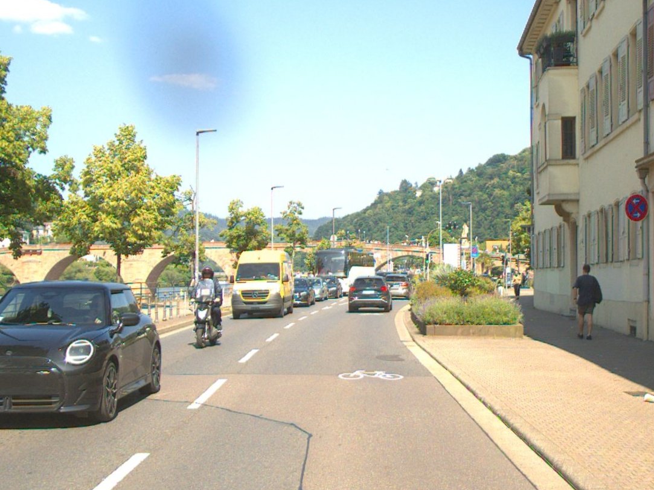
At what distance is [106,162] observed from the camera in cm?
4350

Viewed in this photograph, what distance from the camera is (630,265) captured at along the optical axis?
2340 cm

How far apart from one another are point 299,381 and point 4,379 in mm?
4886

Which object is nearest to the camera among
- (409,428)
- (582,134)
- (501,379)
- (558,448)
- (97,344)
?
(558,448)

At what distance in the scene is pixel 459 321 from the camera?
2434cm

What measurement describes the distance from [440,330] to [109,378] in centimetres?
1473

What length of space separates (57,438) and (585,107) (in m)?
24.0

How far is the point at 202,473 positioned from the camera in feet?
24.3

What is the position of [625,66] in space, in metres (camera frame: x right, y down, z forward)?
(7.33, -4.19, 23.80)

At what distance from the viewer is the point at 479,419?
10.6 metres

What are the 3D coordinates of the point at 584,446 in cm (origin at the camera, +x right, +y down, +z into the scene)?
(226, 169, 844)

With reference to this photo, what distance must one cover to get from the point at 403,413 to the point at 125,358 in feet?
10.5

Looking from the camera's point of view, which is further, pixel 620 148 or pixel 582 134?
pixel 582 134

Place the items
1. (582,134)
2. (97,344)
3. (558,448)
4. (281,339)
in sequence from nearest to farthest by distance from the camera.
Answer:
(558,448) → (97,344) → (281,339) → (582,134)

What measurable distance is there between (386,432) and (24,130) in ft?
83.2

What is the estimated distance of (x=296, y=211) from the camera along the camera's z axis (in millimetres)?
80200

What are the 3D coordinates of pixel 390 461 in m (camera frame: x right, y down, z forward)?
(0.52, 1.71, 7.98)

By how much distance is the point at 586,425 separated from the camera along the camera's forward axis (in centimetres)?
968

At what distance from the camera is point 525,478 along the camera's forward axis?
741cm

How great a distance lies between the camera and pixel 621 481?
6.95 metres

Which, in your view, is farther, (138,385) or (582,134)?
(582,134)

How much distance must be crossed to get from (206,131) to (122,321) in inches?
1149

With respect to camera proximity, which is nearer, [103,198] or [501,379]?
[501,379]
